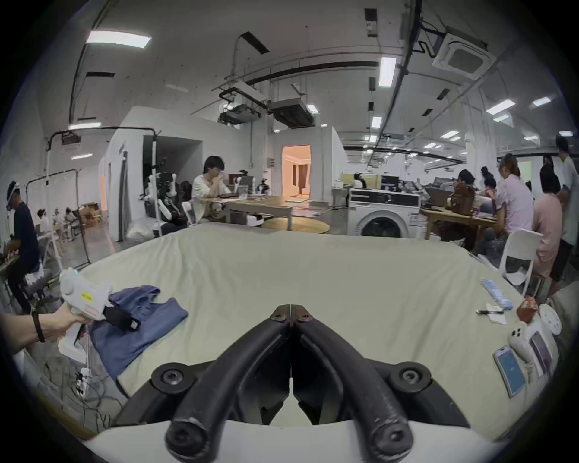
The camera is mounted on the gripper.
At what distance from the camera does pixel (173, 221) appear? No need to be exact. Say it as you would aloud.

two hundred fifty-four centimetres

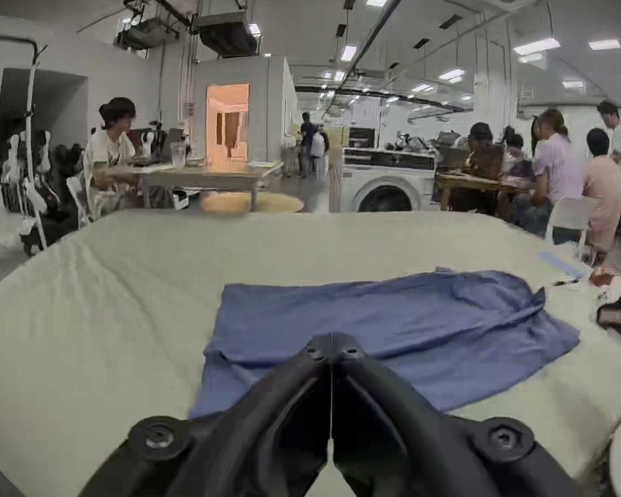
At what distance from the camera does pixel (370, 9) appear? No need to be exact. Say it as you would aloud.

four hundred seventy-seven centimetres

